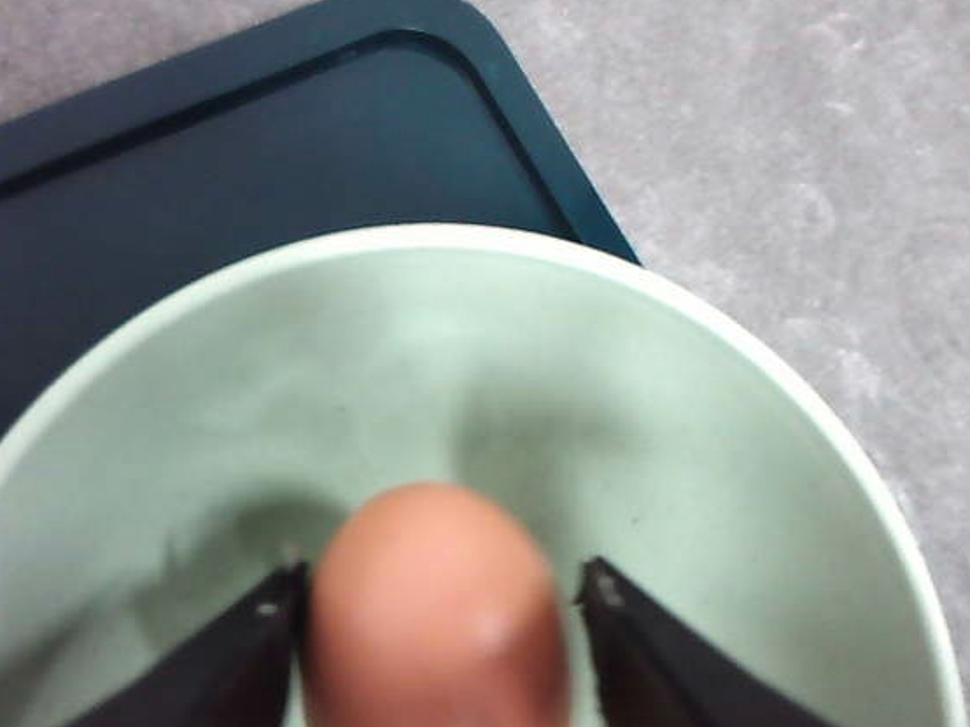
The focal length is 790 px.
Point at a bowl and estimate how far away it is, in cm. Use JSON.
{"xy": [531, 368], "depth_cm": 13.1}
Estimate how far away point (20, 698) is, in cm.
10.7
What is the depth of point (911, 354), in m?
0.191
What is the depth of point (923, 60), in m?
0.211
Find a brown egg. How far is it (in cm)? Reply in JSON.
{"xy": [435, 647], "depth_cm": 10.1}
